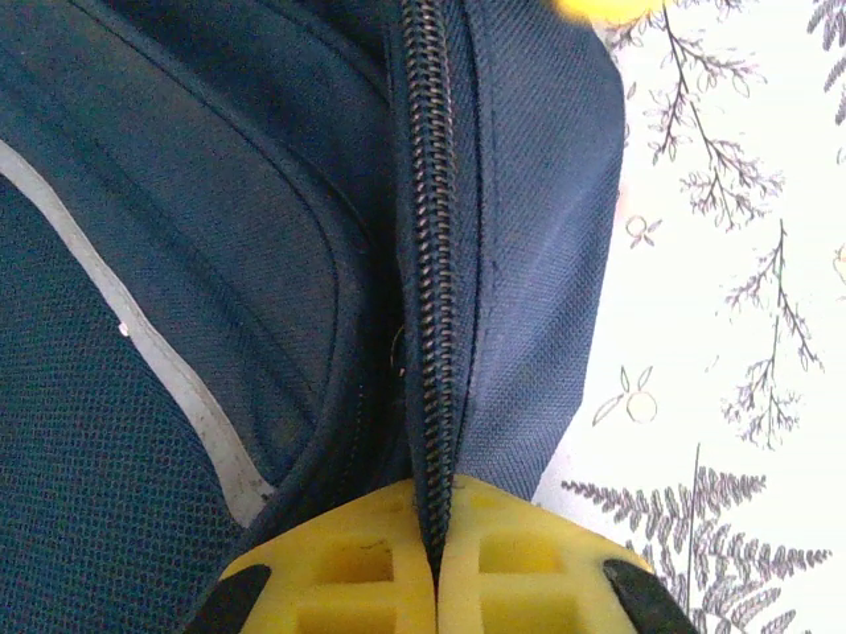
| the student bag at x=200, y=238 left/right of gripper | Left |
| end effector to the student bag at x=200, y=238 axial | 45mm |
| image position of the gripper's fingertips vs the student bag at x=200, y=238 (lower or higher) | Lower |
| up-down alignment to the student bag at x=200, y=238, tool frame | 37mm up |
